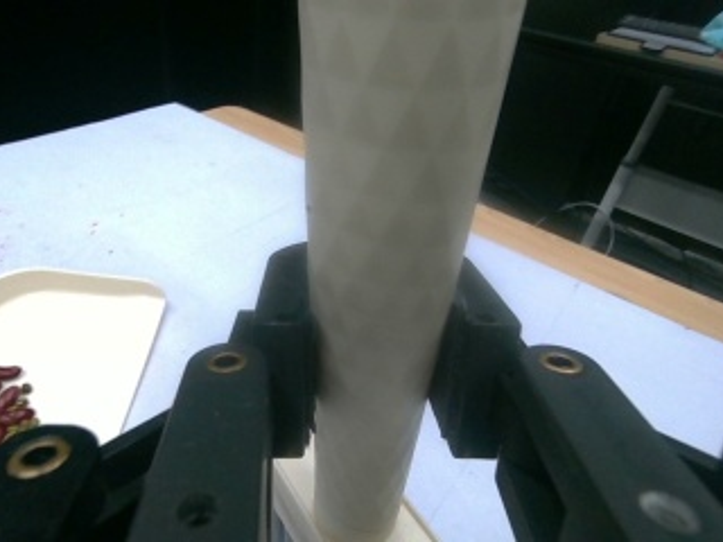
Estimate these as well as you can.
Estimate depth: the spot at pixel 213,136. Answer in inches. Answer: 21.3
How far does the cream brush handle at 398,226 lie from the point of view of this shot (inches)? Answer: 2.6
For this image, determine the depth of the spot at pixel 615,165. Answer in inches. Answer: 60.4
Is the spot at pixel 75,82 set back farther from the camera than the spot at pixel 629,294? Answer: Yes.
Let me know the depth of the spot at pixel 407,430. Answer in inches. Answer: 3.7
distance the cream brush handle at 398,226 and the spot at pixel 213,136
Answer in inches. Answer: 20.7
